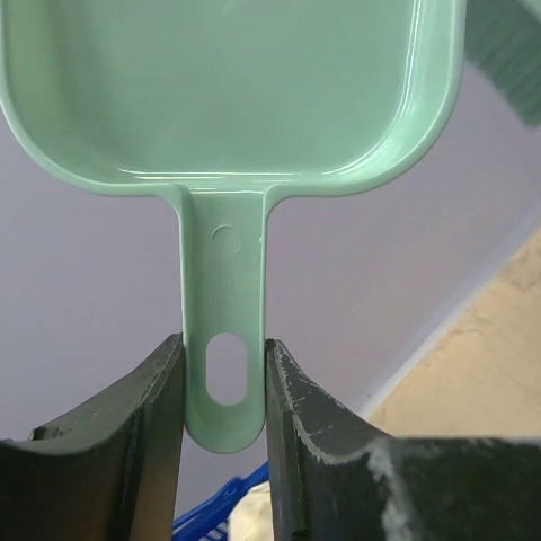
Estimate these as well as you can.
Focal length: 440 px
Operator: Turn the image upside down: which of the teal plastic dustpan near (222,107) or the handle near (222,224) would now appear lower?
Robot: The teal plastic dustpan
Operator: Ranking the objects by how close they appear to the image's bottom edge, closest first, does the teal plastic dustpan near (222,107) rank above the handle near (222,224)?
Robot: No
